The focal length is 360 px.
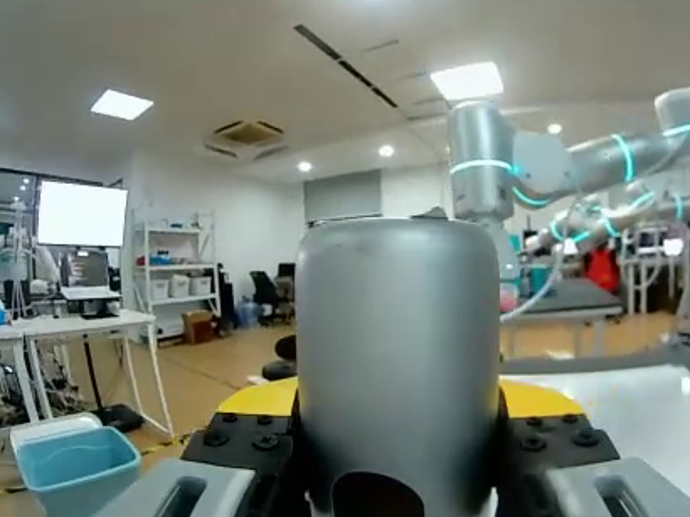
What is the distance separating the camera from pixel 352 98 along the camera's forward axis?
3330mm

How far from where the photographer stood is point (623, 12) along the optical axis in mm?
1463

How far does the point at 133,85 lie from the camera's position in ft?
8.556

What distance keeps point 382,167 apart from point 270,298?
2739 millimetres

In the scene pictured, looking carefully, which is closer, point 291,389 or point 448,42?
point 291,389

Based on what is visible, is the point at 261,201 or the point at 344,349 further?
the point at 261,201

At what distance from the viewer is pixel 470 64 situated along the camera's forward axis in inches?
102.44

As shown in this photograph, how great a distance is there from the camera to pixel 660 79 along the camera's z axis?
2.137 m

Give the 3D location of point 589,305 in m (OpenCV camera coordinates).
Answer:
(1.030, 0.225, 1.255)

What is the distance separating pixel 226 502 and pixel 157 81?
11.460 feet

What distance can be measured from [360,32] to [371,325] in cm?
271.3

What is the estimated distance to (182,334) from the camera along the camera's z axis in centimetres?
435.7

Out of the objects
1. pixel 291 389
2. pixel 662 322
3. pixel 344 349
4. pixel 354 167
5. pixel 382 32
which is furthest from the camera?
pixel 354 167

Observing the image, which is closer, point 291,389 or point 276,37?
point 291,389

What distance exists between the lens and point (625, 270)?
3.485m

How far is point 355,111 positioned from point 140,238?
3.198 m

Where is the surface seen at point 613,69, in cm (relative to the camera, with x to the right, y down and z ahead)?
(240.3, -173.1, 223.5)

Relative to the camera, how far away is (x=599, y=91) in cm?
269.8

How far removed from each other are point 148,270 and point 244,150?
211.4cm

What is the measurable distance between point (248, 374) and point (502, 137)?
10.096ft

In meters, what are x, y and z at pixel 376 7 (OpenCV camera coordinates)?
(0.138, -1.646, 1.928)

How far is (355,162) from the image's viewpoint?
529.0 centimetres

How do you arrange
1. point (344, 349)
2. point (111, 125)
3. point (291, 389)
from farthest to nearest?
point (111, 125) > point (291, 389) > point (344, 349)
